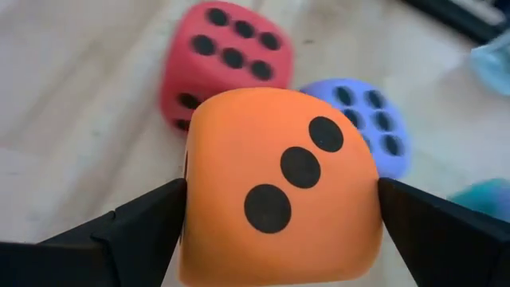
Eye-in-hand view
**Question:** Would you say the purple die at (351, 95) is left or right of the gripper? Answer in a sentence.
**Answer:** The side of the gripper that the purple die at (351, 95) is on is the right.

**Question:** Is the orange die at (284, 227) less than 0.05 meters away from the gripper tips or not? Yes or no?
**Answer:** Yes.

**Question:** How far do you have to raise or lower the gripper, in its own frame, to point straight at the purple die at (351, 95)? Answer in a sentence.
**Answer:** The TCP, moving up or down in gripper coordinates to center on the purple die at (351, 95), needs to go 2.5 centimeters up.

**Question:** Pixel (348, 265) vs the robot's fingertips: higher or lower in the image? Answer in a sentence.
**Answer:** Pixel (348, 265) is lower in the image.

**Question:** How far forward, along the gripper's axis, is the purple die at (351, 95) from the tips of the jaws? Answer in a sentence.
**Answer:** In the gripper's forward direction, the gap from the tips to the purple die at (351, 95) measures 9.1 centimeters.

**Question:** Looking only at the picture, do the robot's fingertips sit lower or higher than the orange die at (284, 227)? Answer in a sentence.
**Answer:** In the picture, the robot's fingertips appear higher than the orange die at (284, 227).

